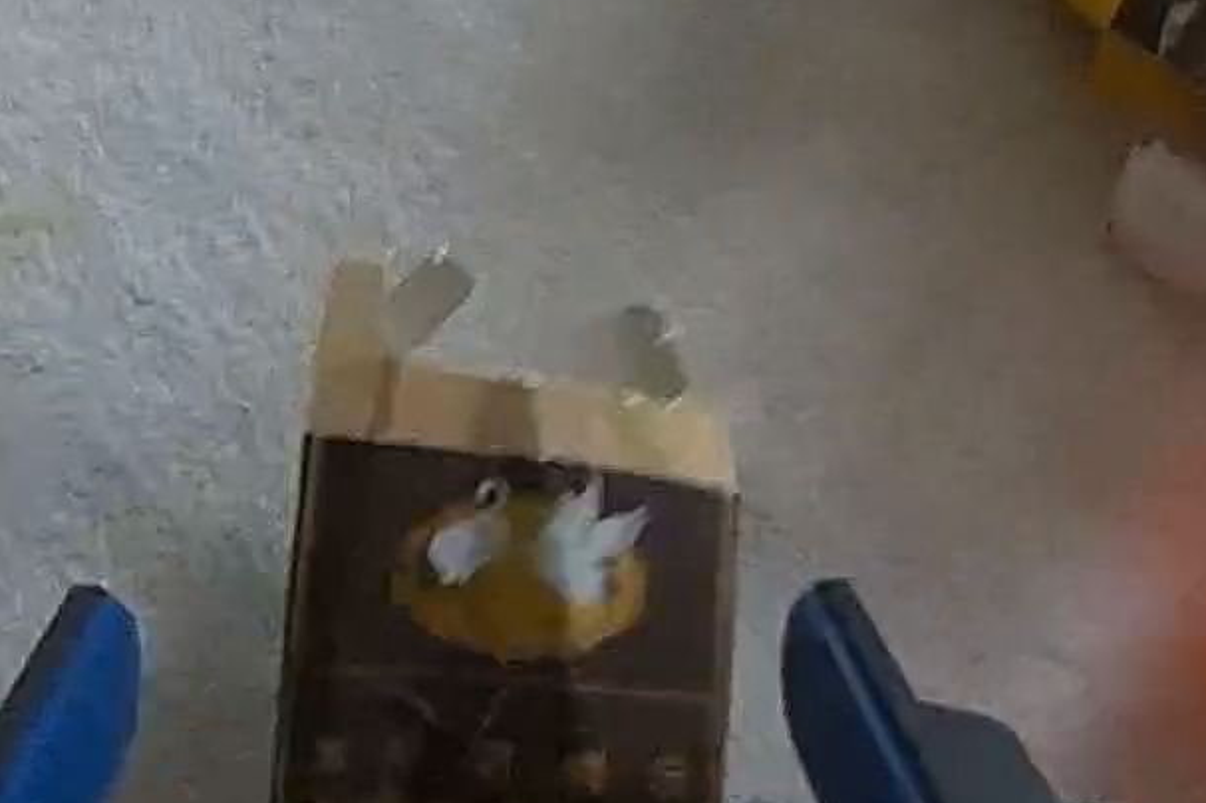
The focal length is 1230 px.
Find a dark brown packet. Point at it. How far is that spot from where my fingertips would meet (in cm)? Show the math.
Where the fingertips would meet: at (463, 616), depth ≈ 13.1 cm
Dark brown packet: at (501, 754), depth ≈ 11.4 cm
Ahead = object depth − fingertip depth = 11.4 − 13.1 = -1.7 cm
Right of the fingertips ≈ 0.4 cm
Down from the fingertips ≈ 1.0 cm
Total distance = √(ahead² + right² + down²) = √((-1.7)² + 0.4² + 1.0²) = 2.0 cm
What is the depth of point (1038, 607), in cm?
15.7
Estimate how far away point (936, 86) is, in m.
0.190
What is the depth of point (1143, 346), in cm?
17.5
